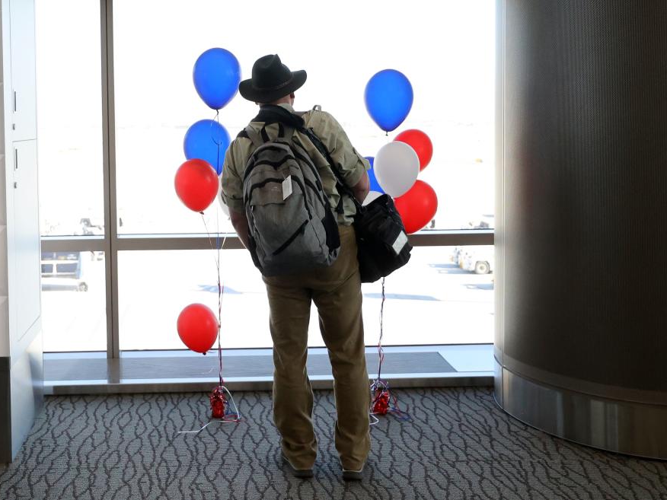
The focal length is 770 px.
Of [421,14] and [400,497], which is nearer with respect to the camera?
[400,497]

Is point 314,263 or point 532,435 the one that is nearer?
point 314,263

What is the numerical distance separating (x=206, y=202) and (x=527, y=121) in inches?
61.7

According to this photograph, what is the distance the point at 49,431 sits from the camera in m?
3.67

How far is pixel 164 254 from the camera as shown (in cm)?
474

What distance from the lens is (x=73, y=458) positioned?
3350mm

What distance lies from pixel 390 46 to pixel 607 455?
265cm

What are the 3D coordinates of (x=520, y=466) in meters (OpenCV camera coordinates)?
(0.79, 0.91, 3.26)

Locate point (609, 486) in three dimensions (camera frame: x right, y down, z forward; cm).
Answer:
(109, 93, 307)

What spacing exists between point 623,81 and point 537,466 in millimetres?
1653

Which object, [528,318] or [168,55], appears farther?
[168,55]

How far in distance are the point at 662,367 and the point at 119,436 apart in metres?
2.43

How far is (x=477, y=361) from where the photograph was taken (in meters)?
4.67

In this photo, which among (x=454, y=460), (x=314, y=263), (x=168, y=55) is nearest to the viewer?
(x=314, y=263)

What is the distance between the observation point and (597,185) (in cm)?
335

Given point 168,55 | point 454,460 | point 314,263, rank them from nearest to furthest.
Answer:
point 314,263 → point 454,460 → point 168,55

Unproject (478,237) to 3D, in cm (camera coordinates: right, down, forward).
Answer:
(90, -8, 484)

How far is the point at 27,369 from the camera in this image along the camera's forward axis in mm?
3675

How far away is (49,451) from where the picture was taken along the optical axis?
343cm

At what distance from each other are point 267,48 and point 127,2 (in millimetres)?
881

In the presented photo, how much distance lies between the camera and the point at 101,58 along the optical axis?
4.61 m

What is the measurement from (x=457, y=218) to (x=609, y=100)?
1.73 metres

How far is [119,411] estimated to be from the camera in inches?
156
